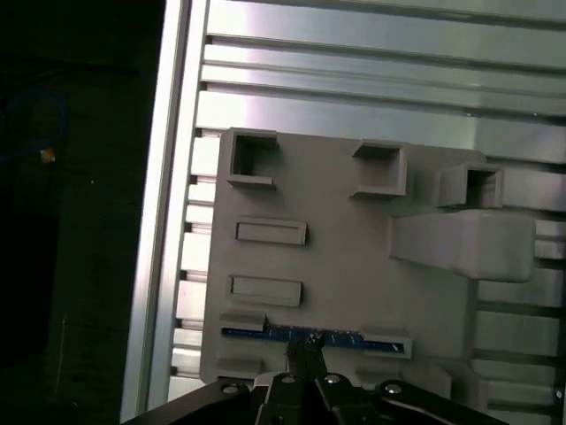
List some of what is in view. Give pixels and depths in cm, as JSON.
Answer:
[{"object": "grey holder tray", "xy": [336, 266], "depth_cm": 28.0}]

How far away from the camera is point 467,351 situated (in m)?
0.278

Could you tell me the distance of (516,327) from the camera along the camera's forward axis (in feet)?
0.932

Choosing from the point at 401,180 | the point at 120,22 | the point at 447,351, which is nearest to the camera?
the point at 401,180

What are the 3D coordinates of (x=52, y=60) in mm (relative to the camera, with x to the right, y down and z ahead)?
(-718, -490, 1086)

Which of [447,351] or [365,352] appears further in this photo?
[447,351]

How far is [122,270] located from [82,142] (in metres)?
0.432

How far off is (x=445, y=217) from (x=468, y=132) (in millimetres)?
155

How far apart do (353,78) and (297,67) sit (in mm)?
47

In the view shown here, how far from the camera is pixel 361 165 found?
0.923 feet

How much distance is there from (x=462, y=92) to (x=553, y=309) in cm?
19.4

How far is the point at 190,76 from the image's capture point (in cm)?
29.3

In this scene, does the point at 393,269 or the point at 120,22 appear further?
the point at 120,22

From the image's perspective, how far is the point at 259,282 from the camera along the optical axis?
0.895 feet

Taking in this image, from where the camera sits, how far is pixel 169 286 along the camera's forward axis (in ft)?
0.947

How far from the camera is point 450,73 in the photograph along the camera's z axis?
0.948 feet

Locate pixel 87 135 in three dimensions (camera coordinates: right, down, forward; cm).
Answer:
(-62.5, -26.4, 111.6)

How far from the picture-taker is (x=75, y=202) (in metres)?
1.109
